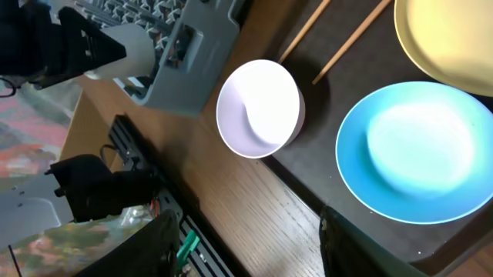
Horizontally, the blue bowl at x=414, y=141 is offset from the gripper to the right.
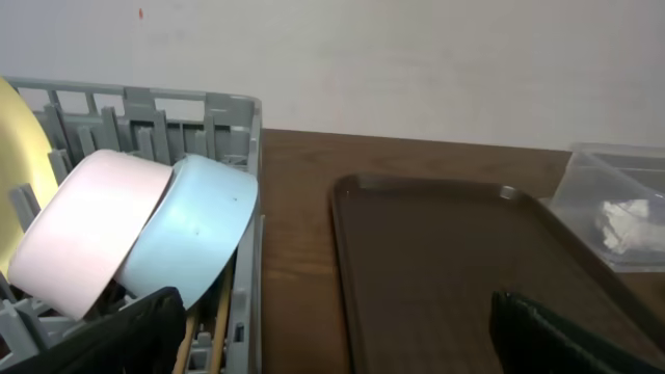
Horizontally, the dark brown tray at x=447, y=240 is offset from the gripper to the right.
